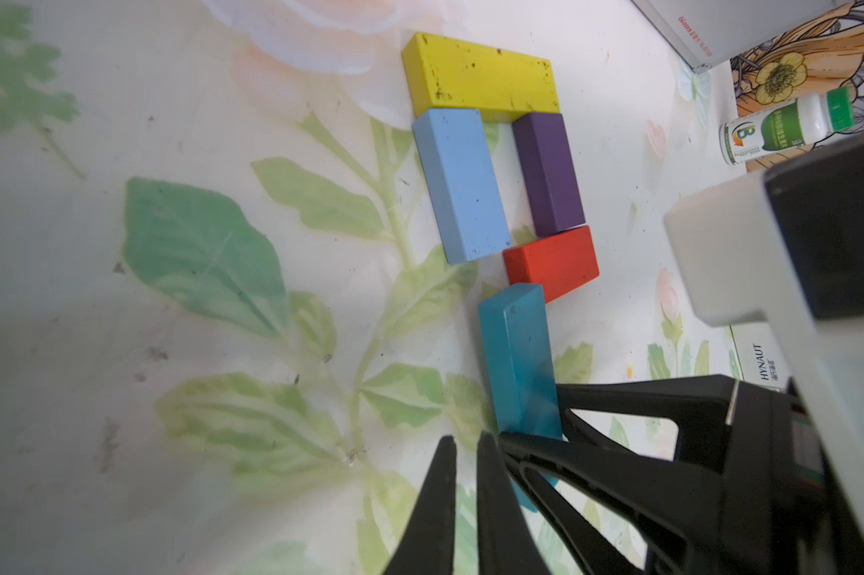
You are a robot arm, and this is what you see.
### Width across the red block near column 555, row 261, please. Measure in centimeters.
3.0 cm

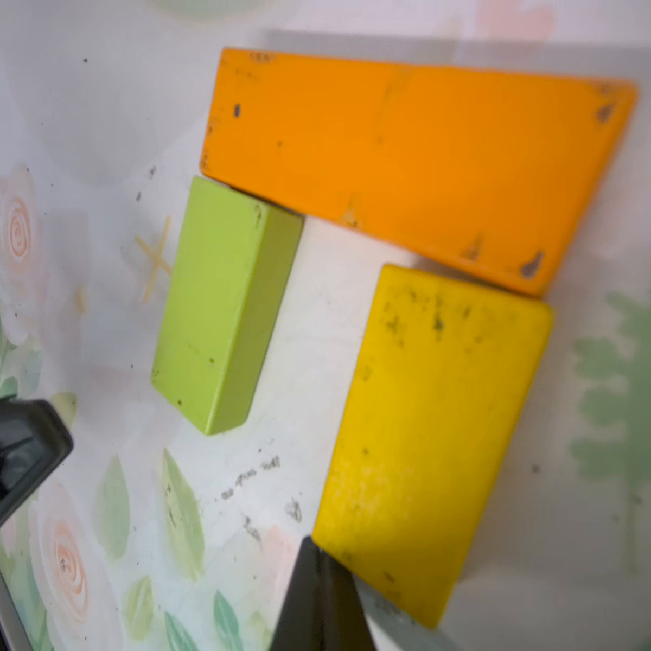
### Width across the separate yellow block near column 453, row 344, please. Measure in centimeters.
2.9 cm

